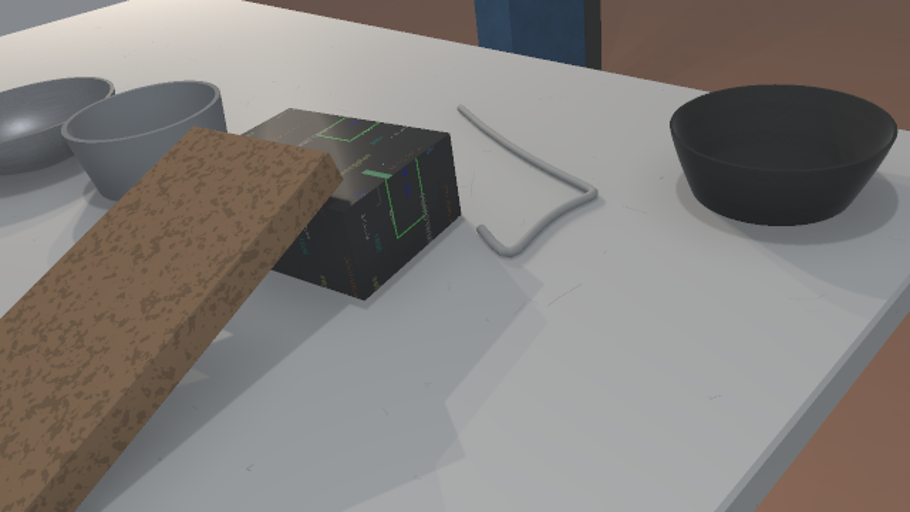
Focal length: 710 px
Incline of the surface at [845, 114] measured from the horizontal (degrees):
73
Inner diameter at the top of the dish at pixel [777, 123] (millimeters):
109
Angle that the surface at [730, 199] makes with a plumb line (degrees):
21
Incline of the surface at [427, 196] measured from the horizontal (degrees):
90
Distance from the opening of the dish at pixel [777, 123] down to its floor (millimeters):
35
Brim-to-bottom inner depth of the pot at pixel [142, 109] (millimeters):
46
